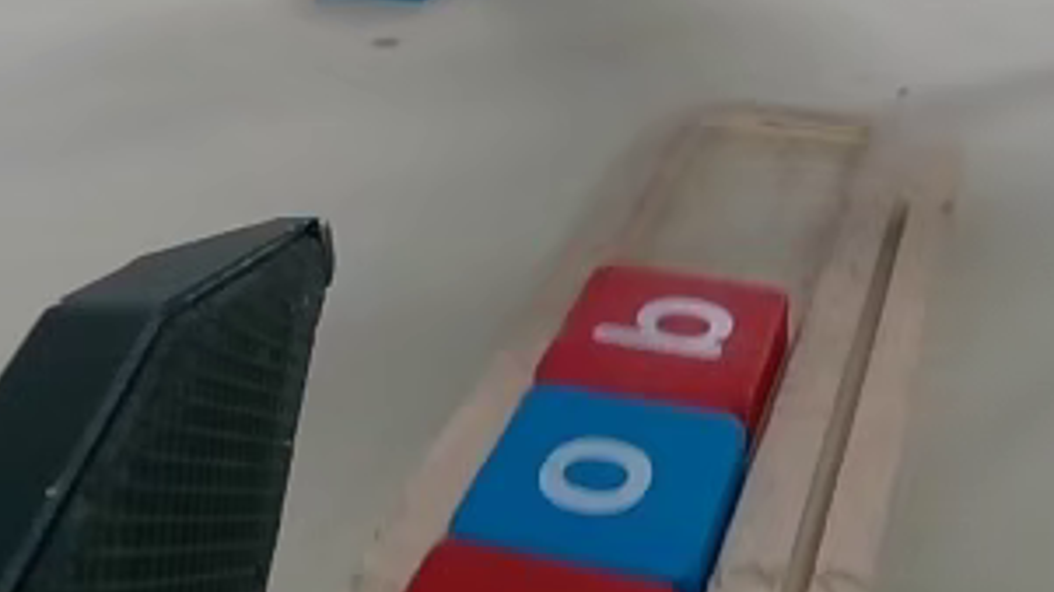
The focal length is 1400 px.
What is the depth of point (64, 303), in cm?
7.6
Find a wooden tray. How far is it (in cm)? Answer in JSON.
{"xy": [821, 208], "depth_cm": 24.5}
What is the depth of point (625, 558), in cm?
16.0
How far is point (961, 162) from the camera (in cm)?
25.6
